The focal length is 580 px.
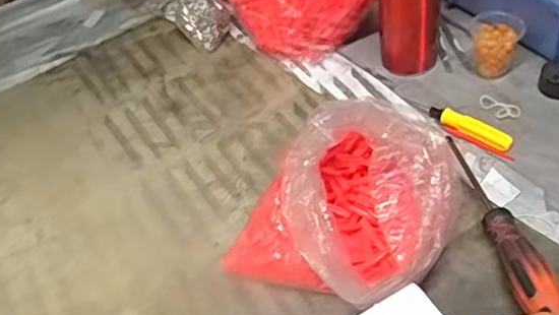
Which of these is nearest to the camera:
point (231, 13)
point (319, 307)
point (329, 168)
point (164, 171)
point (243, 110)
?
point (319, 307)

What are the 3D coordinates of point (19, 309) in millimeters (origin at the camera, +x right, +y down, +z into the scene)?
(-197, 117, 461)

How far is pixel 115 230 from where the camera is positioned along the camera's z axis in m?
0.503

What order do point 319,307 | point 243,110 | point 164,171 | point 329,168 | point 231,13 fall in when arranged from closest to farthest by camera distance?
point 319,307 < point 329,168 < point 164,171 < point 243,110 < point 231,13

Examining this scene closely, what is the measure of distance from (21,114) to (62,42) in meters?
0.121

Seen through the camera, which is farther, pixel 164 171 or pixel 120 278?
pixel 164 171

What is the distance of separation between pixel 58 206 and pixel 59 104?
0.431ft

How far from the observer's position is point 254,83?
2.008 feet

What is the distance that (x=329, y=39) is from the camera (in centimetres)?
61.4

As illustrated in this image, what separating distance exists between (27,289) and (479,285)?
34.8cm

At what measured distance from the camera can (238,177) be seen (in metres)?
0.520

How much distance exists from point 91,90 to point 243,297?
29.6 cm

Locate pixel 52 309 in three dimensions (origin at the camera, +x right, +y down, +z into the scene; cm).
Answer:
(-17.2, 11.7, 45.7)

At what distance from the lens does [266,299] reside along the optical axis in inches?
16.93

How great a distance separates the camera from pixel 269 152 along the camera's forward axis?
1.770 feet

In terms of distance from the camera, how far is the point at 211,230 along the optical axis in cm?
48.0

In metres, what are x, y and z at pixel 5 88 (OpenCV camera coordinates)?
(-0.279, -0.069, 0.643)

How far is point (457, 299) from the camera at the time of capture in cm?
39.5

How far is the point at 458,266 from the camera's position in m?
0.419

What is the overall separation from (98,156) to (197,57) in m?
0.163

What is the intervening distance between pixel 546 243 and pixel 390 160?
0.137 metres

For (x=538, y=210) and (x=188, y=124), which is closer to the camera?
(x=538, y=210)

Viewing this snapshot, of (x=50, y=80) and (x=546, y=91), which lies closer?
(x=546, y=91)
